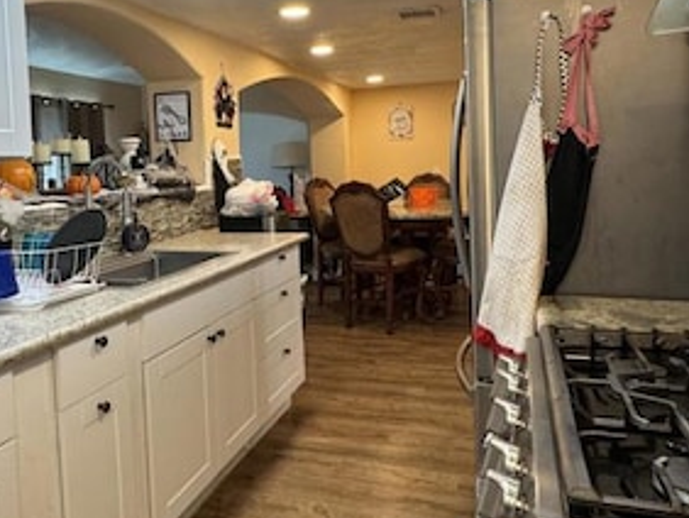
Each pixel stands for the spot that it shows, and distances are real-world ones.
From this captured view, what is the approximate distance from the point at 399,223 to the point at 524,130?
3.49 m

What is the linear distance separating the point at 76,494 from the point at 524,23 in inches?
66.9

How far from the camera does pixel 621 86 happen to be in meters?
1.70

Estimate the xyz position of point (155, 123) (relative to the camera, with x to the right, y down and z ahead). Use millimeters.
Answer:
(-1216, -870, 3727)

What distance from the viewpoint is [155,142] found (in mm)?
3709

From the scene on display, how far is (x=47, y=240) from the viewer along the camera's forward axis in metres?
1.90

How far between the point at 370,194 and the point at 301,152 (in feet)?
13.7

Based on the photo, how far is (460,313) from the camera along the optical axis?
522 centimetres

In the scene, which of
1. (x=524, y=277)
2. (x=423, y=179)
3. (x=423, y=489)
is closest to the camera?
(x=524, y=277)

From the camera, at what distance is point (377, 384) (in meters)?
3.64

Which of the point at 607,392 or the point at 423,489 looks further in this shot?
the point at 423,489

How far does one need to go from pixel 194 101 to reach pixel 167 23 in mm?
539

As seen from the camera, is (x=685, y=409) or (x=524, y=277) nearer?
(x=685, y=409)

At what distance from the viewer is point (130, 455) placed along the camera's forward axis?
69.2 inches

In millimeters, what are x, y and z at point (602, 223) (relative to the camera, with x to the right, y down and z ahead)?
(662, -108, 1757)

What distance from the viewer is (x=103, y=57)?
5146mm

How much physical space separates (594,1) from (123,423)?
5.61ft

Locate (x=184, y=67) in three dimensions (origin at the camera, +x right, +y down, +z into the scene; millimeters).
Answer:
(-967, -1151, 3493)

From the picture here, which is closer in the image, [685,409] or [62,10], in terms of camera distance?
[685,409]

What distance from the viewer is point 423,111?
7.63 m

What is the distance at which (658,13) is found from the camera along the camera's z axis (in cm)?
118

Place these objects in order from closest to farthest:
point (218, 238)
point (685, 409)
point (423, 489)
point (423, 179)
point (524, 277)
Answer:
point (685, 409) < point (524, 277) < point (423, 489) < point (218, 238) < point (423, 179)

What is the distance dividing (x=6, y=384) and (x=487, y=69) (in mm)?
1468
